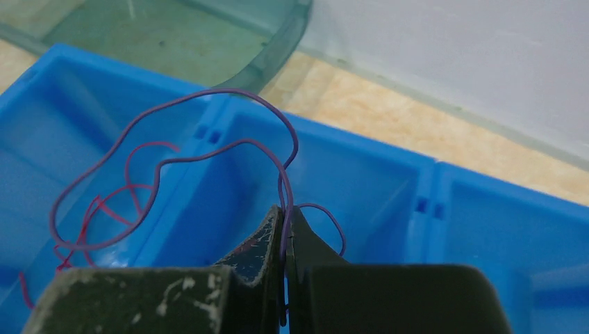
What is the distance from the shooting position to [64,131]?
26.0cm

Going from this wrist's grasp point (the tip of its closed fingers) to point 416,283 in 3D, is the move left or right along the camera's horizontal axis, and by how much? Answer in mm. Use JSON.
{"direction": "right", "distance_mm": 17}

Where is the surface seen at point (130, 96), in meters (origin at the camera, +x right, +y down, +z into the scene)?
(-0.135, -0.060, 0.246)

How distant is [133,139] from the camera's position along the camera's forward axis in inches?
12.43

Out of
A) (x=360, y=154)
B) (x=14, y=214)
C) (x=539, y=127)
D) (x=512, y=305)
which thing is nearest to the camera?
(x=360, y=154)

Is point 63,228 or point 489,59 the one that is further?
point 489,59

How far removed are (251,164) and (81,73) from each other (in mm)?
155

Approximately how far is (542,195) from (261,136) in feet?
0.639

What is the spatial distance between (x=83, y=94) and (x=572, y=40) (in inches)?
17.52

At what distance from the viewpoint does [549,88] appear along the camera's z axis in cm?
31.7

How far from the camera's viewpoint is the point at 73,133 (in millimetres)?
268

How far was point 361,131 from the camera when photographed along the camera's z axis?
345 millimetres

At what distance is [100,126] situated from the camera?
290 mm

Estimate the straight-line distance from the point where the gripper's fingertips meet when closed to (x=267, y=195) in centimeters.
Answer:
14.7

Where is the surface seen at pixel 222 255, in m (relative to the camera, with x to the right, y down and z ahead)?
(-0.065, 0.077, 0.270)

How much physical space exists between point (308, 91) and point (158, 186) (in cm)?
23.6

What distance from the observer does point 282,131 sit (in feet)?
0.701

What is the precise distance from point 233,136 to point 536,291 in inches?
11.53

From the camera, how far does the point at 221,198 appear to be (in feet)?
0.791

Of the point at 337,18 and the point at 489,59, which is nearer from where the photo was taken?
the point at 489,59

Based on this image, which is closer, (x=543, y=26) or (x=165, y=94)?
(x=165, y=94)

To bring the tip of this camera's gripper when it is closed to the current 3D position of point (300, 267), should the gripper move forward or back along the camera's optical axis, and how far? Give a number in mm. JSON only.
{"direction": "back", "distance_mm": 75}

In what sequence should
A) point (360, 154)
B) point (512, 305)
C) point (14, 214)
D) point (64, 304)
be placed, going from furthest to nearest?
1. point (512, 305)
2. point (14, 214)
3. point (360, 154)
4. point (64, 304)

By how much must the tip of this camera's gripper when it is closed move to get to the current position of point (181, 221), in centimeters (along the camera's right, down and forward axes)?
(-6.5, 1.1, 3.2)

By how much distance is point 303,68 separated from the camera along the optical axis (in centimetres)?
38.7

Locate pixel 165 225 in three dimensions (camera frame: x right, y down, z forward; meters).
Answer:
(-0.075, 0.033, 0.173)

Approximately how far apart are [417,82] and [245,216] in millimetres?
279
